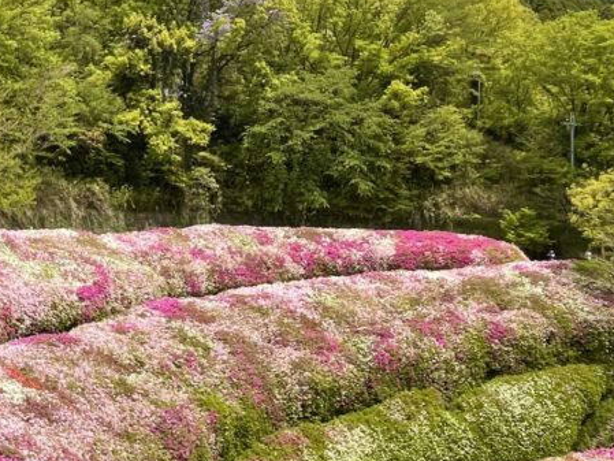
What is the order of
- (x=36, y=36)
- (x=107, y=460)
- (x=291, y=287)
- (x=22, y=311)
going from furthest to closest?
(x=36, y=36)
(x=291, y=287)
(x=22, y=311)
(x=107, y=460)

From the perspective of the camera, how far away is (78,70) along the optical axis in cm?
3927

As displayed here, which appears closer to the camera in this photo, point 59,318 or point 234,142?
point 59,318

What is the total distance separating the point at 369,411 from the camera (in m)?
21.3

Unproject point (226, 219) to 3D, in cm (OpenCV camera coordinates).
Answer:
(-523, -74, 4487)

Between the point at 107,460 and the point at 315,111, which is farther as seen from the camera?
the point at 315,111

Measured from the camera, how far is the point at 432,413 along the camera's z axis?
22025 mm

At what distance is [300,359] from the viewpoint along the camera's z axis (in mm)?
21146

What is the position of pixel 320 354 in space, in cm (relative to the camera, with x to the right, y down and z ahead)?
(26, 357, 2175)

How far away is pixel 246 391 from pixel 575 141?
36.4 meters

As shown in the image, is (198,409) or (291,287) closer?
(198,409)

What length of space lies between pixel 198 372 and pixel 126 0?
32226 millimetres

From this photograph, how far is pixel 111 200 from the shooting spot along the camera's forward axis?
126 feet

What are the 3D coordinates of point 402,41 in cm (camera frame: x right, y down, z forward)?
(653, -1338, 5062)

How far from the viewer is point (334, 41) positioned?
51.7 m

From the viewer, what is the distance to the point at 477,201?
169 ft

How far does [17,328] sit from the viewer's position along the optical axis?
66.8 feet

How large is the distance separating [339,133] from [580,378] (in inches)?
942

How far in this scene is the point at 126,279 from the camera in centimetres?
2511

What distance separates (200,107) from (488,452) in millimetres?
30749

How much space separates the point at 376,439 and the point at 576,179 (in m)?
30.7

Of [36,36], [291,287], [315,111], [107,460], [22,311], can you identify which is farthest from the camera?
[315,111]

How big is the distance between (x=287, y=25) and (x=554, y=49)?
17.7 metres
